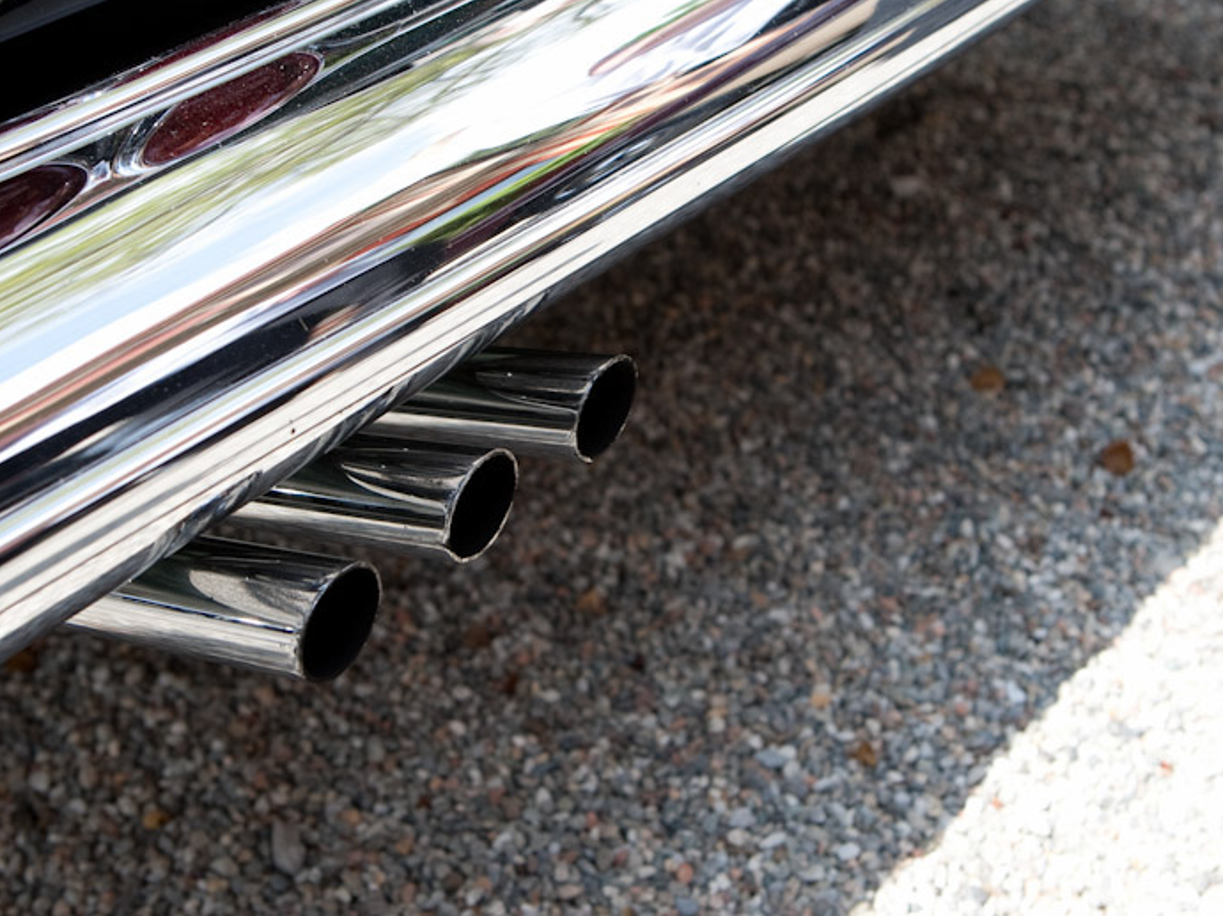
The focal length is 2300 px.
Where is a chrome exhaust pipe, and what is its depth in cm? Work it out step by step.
Pixel: (245, 610)
Edges: (77, 613), (374, 613)
Span in pixels = 374 - 77 = 297 px
Physical span: about 11.1 cm
Depth = focal length * physical span / span in pixels = 2300 * 11.1 / 297 = 86.0 cm
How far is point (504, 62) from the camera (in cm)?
91.8
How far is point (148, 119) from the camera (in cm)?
88.0
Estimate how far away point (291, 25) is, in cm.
94.2
